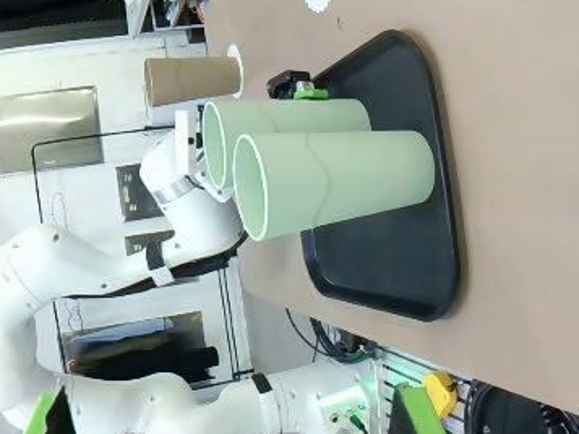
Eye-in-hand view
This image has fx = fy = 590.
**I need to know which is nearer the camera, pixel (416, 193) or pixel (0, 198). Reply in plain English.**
Pixel (416, 193), by the look of it.

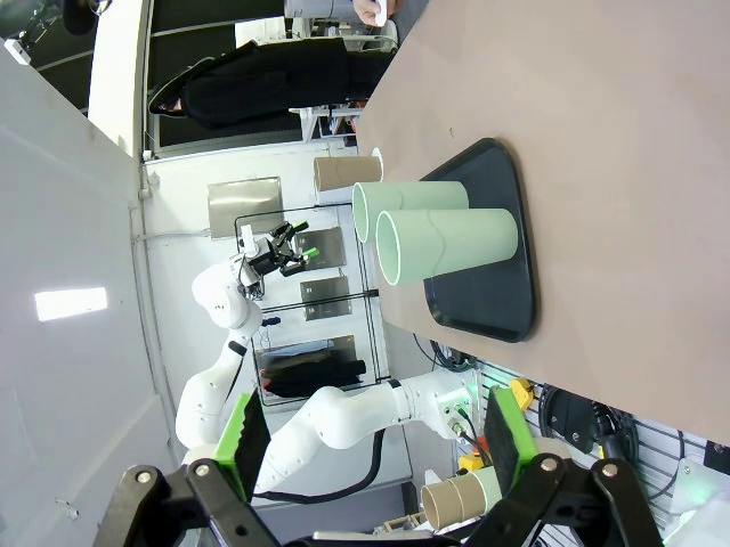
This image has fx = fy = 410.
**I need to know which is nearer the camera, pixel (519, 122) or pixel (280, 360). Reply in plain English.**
Pixel (519, 122), by the look of it.

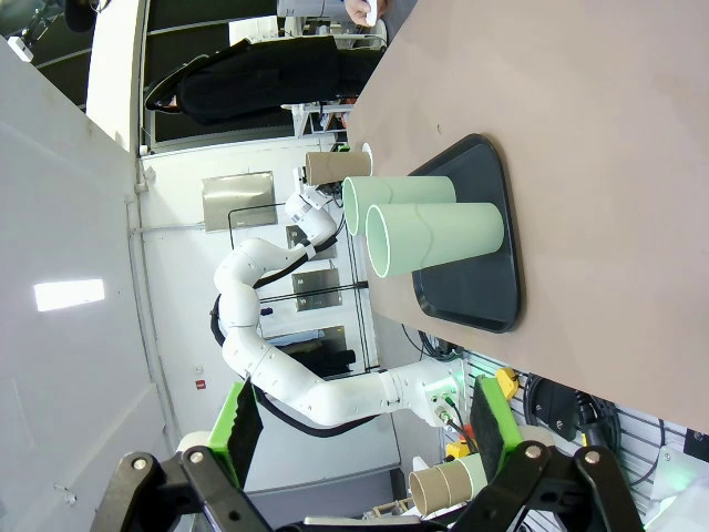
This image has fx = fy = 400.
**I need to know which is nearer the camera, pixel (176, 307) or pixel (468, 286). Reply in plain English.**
Pixel (468, 286), by the look of it.

